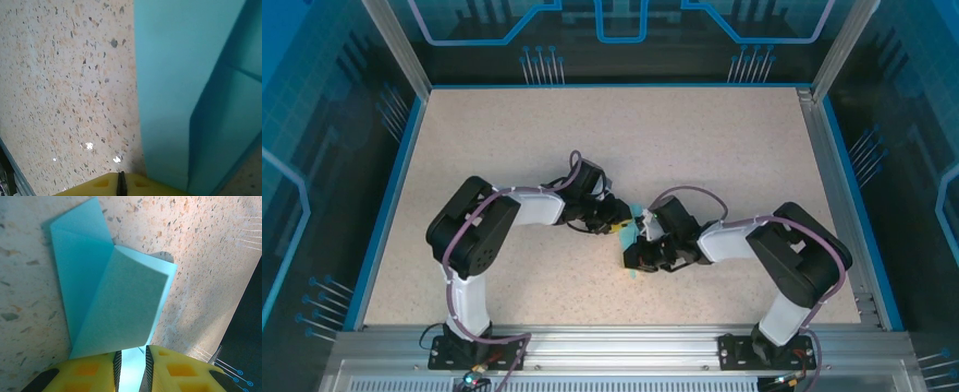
[request] So how far is the paper at <184, 52> from the spot at pixel <101, 137>? Say it as you would aloud.
[reply] Six centimetres.
[request] What's the additional depth of the spot at pixel <73, 99> compared with the spot at pixel <110, 124>? Say it as you would aloud.
[reply] Two centimetres.
[request] How far from the camera would you say the paper at <184, 52> is? Say it as you would aloud.
[reply] Six centimetres.
[request] Compared to the spot at pixel <121, 104>, how much farther from the lens is the spot at pixel <40, 123>? Say it as you would aloud.
[reply] Eight centimetres.
[request] Work out how far the spot at pixel <121, 104> is from the spot at pixel <156, 186>. Say it as you would aloud.
[reply] Three centimetres.
[request] Check which of the spot at pixel <101, 137> and the spot at pixel <156, 186> is farther from the camera.
[reply] The spot at pixel <101, 137>.
[request] From where this photo was taken, how far away is the spot at pixel <105, 60>? Say it as you would aloud.
[reply] Nine centimetres.
